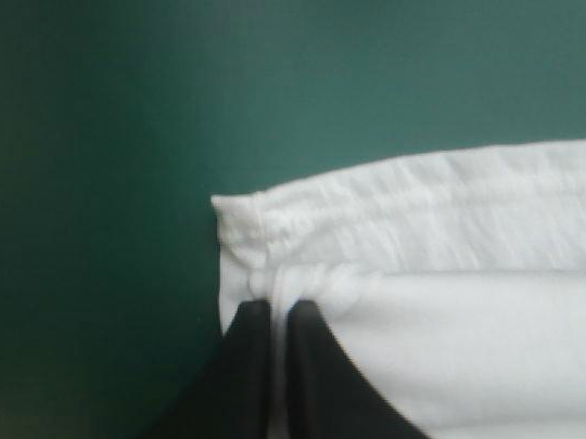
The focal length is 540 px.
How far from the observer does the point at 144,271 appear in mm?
181

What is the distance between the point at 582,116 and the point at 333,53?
9.4cm

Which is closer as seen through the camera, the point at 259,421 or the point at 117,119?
the point at 259,421

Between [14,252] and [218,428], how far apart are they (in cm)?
13.9

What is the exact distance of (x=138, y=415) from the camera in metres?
0.173

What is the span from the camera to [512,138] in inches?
7.74

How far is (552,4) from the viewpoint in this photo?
0.692 ft

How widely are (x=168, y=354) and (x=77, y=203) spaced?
6.1cm

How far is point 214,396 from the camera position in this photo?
8.0 cm

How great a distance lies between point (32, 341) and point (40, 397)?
0.059 ft

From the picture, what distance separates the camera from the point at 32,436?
17.2 centimetres

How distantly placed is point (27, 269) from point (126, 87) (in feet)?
0.238

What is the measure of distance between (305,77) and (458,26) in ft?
0.206

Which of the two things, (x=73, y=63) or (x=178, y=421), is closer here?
(x=178, y=421)

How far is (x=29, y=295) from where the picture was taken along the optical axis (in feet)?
0.594

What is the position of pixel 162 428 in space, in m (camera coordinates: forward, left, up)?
(0.071, 0.017, -0.027)

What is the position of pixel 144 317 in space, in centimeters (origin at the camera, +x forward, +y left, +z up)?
(17.9, 4.9, -3.2)

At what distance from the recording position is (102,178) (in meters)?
0.187

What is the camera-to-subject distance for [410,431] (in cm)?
7.2

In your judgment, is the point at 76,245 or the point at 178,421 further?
the point at 76,245

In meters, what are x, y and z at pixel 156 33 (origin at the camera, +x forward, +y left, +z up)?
(0.198, 0.051, 0.070)
